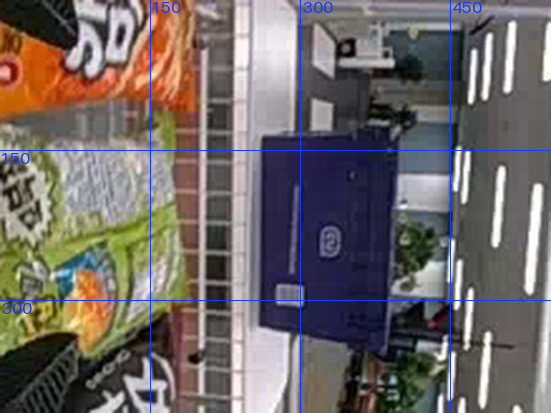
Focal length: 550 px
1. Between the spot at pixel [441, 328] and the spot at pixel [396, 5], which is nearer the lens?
The spot at pixel [396, 5].
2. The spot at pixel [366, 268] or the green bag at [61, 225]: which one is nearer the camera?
The green bag at [61, 225].
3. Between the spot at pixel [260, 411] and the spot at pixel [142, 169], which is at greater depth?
The spot at pixel [260, 411].
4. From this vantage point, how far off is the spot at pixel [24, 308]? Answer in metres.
0.28 m.
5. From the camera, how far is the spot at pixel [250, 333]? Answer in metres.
1.34 m.
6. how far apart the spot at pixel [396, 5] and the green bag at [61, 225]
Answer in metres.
1.41 m.
